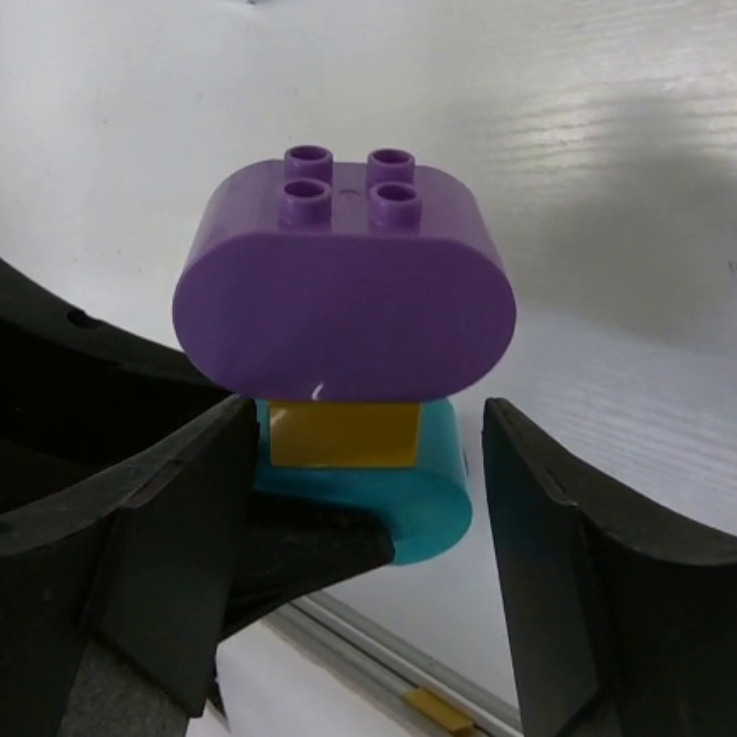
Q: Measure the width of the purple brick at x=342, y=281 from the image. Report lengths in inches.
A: 2.1in
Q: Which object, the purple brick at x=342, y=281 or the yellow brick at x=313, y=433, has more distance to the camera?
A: the yellow brick
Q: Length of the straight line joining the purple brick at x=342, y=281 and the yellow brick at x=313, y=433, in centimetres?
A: 4.0cm
